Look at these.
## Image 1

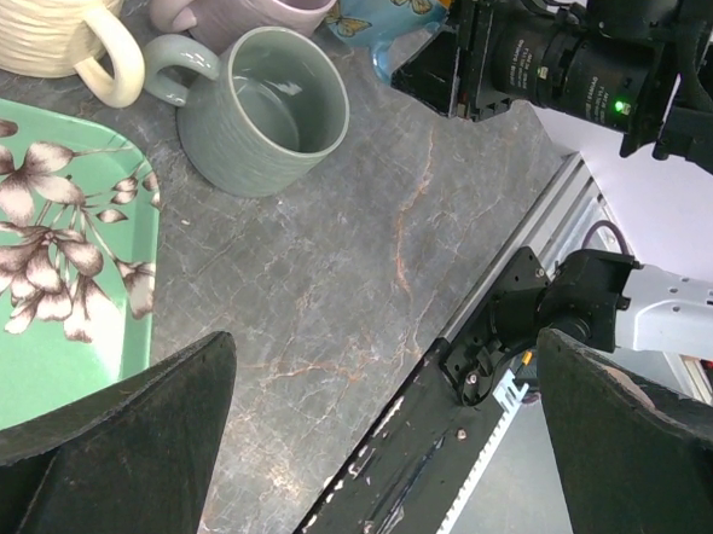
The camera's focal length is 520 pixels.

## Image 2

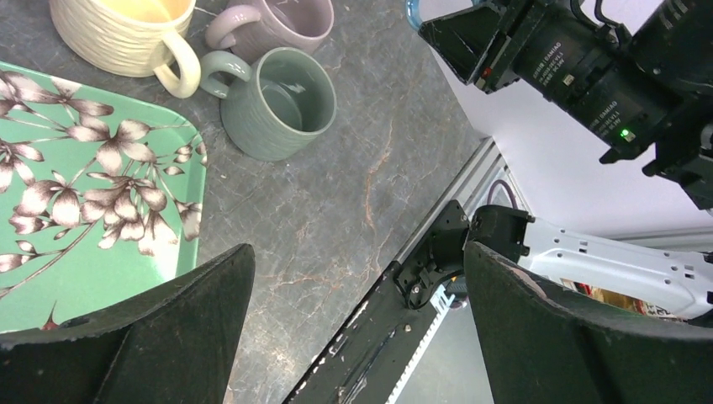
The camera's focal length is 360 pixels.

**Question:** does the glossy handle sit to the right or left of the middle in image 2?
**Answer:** left

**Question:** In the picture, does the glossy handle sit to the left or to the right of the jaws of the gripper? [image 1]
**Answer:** left

